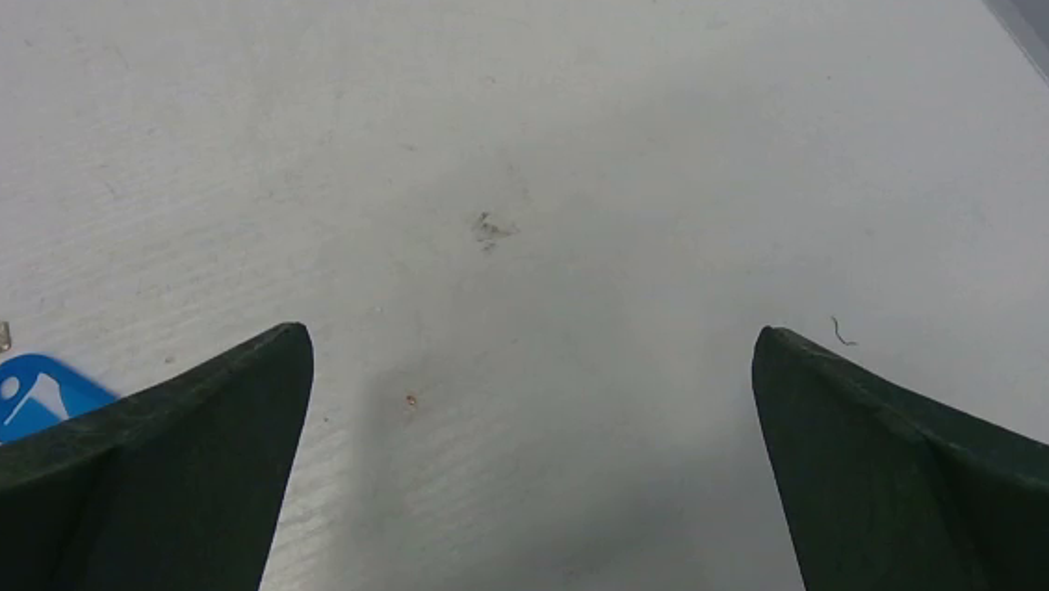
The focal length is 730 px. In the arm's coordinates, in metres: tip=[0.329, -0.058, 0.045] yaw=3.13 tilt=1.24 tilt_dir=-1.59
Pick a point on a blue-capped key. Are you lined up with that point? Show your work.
Blue-capped key: at (28, 393)
Spot straight below the gripper: (529, 388)
Error right in the picture ≈ -0.128 m
Error up in the picture ≈ -0.004 m
Picture right, in the arm's axes = (cos(yaw), sin(yaw)) = (cos(3.13), sin(3.13)) = (-1.000, 0.012)
Picture up, in the arm's axes = (-sin(yaw), cos(yaw)) = (-0.012, -1.000)
Move = error right * picture right + error up * picture up = -0.128 * (-1.000, 0.012) + (-0.004) * (-0.012, -1.000) = (0.128, 0.002) m
Target = tip + move = (0.329, -0.058) + (0.128, 0.002) = (0.457, -0.056) m
Length of the move = sqrt(0.128^2 + 0.002^2) = 0.128 m
Lined up (within 0.02 m)? 0.128 >= 0.02, so no
